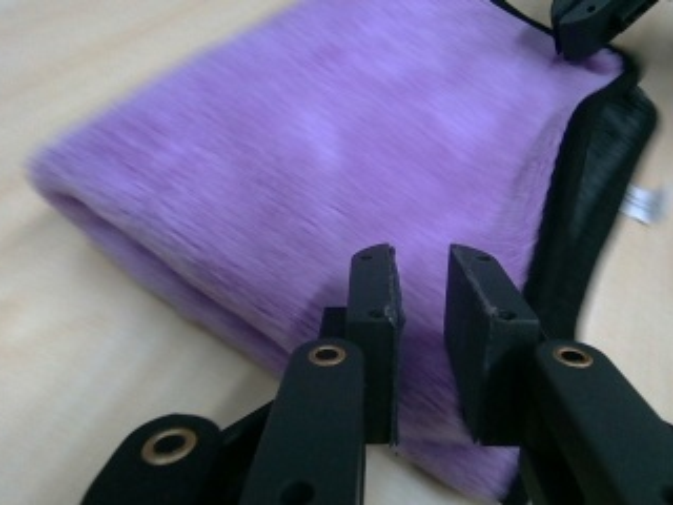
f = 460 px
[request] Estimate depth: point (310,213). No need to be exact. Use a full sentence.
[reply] Point (310,213) has a depth from the camera of 0.13 metres.
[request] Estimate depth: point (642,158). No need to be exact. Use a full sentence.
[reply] Point (642,158) has a depth from the camera of 0.21 metres.
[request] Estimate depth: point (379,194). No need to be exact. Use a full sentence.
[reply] Point (379,194) has a depth from the camera of 0.15 metres.
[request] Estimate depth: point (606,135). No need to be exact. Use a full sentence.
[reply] Point (606,135) has a depth from the camera of 0.20 metres.
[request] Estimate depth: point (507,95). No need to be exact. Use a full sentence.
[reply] Point (507,95) has a depth from the camera of 0.20 metres.
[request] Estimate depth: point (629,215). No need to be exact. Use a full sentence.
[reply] Point (629,215) has a depth from the camera of 0.19 metres.
